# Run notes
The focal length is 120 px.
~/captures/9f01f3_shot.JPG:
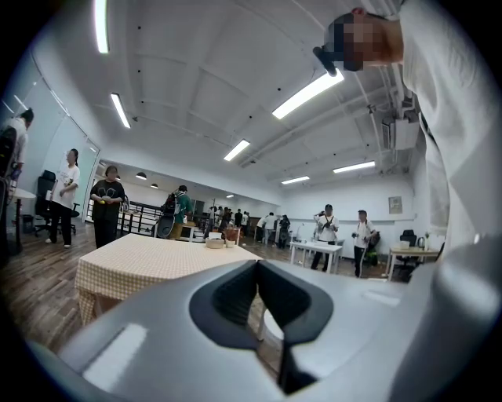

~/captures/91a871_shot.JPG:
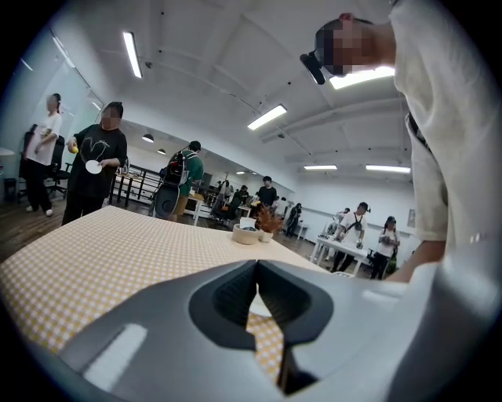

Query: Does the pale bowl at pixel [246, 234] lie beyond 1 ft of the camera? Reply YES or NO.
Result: YES
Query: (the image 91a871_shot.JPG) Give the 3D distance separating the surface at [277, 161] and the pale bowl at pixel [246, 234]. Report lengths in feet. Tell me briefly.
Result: Roughly 14.8 ft in a straight line.
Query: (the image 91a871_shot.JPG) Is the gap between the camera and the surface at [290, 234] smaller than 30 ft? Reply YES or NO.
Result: YES
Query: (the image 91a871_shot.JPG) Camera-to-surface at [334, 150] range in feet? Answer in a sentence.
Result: Its depth is about 10.5 ft.
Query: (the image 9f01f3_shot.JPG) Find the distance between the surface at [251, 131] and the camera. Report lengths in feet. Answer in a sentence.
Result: It's about 10.4 ft away.
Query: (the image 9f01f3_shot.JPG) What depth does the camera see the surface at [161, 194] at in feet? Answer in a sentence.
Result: I'd estimate 14.3 ft.
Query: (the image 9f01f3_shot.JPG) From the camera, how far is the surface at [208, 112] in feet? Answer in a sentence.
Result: I'd estimate 8.7 ft.
